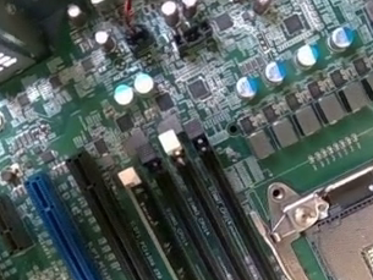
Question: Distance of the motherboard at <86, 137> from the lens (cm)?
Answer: Estimated at 20.7 cm.

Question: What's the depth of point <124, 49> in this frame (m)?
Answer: It's about 0.208 m away.

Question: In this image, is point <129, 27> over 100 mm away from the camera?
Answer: yes

